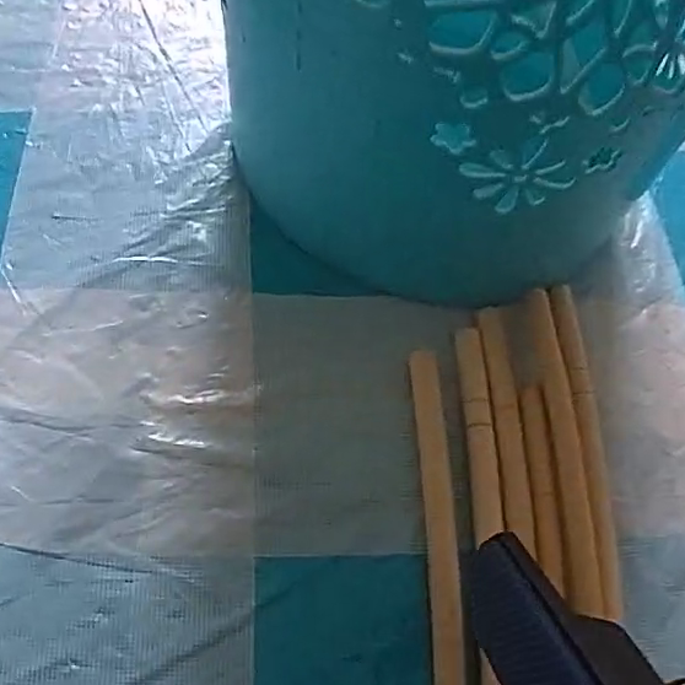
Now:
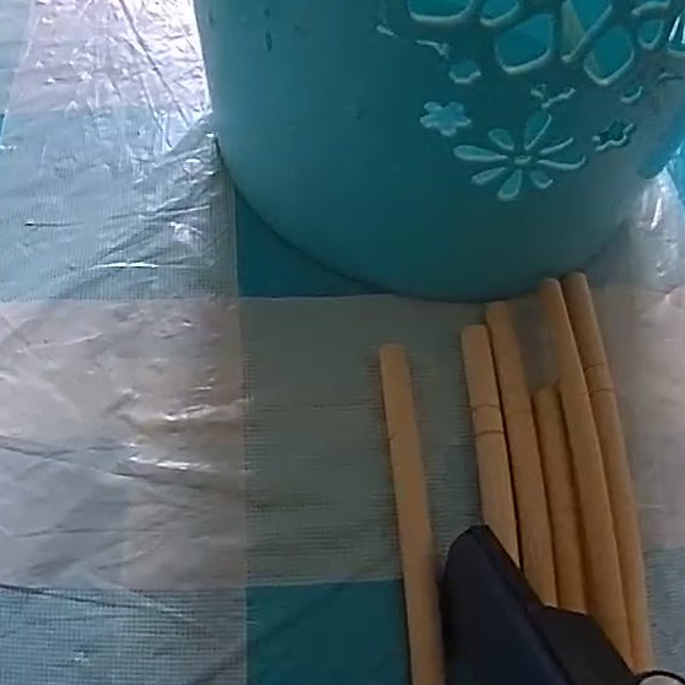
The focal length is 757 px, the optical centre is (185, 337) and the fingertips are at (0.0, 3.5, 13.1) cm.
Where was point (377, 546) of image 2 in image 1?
[373, 524]
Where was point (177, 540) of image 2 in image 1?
[190, 512]
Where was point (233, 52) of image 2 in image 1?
[262, 69]
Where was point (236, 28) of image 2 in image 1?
[267, 48]
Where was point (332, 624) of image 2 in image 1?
[329, 592]
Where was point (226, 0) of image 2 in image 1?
[260, 22]
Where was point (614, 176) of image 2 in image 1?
[600, 196]
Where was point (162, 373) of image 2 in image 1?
[179, 360]
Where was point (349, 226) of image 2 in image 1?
[356, 232]
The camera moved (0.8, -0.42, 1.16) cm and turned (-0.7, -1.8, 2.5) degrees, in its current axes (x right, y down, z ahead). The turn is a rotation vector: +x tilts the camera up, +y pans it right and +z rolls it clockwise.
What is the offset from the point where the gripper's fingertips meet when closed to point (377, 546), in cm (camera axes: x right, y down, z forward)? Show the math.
In image 1: (373, 524)
Lens distortion: significant, but it mostly cancels in the depth
With the camera's turn undone = (373, 524) rotated by (0.7, 1.8, -2.5) degrees = (406, 507)
Disparity in y = 507 - 546 = -39 px
Pixels from centre = 507 - 337 = 170 px
Depth = (focal length * move down - pixels from centre * move ahead) / disparity = (757 * (-0.42) - 170 * 1.16) / (-39) = (-317.94 - 197.2) / (-39) = -515.14 / (-39) = 13.2 cm
Right of the camera ~ 3.5 cm
Down from the camera ~ 3.8 cm
Offset = (right, down, depth) - fingertips = (3.5, 3.8, 13.2) - (0.0, 3.5, 13.1) = (3.5, 0.3, 0.1) cm
Between the fingers? maybe
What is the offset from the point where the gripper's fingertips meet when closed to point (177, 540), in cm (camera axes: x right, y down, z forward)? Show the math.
In image 1: (190, 512)
Lens distortion: small
With the camera's turn undone = (190, 512) rotated by (0.7, 1.8, -2.5) degrees = (221, 502)
Disparity in x = 221 - 177 = 44 px
Pixels from centre = 221 - 185 = 36 px
Depth = (focal length * move right - pixels from centre * move ahead) / disparity = (757 * 0.8 - 36 * 1.16) / 44 = (605.6 - 41.76) / 44 = 563.84 / 44 = 12.8 cm
Right of the camera = (x - centre x) * depth / focal length = (177 - 185) * 12.8 / 757 = -0.1 cm
Down from the camera = (y - centre y) * depth / focal length = (540 - 337) * 12.8 / 757 = 3.4 cm
Offset = (right, down, depth) - fingertips = (-0.1, 3.4, 12.8) - (0.0, 3.5, 13.1) = (-0.1, -0.1, -0.3) cm
Between the fingers? yes
